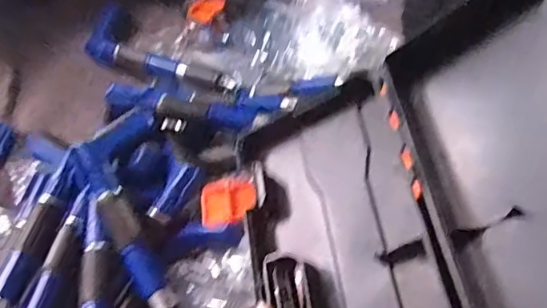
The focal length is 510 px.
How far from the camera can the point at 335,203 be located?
395 millimetres

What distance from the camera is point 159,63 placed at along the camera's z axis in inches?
31.67

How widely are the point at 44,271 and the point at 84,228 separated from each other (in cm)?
6.7

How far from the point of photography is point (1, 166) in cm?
75.3

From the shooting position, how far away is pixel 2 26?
34.69 inches

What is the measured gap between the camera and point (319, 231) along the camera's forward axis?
15.40 inches

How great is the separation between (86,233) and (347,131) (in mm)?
345

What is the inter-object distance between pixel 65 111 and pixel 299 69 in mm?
364

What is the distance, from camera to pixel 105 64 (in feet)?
2.87

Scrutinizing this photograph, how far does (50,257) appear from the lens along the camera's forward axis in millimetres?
615

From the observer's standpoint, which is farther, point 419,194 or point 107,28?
point 107,28

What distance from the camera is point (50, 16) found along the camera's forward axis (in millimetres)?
911

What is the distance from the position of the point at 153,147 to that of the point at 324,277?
1.161ft

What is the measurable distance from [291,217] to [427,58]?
165 millimetres

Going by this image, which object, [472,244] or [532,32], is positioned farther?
[532,32]

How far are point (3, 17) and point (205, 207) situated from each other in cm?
62.6

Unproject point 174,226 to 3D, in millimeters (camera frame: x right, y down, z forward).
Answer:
(-114, 86, 613)

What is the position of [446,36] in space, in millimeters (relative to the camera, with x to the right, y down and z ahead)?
(133, -89, 387)

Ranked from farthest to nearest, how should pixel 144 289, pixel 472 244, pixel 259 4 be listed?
pixel 259 4 > pixel 144 289 > pixel 472 244

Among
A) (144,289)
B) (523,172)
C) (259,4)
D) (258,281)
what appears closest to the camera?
(258,281)

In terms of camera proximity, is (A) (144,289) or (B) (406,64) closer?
(B) (406,64)

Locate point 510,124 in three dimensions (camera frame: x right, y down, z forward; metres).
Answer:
(0.239, -0.030, 0.495)

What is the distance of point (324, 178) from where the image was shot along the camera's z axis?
1.346ft
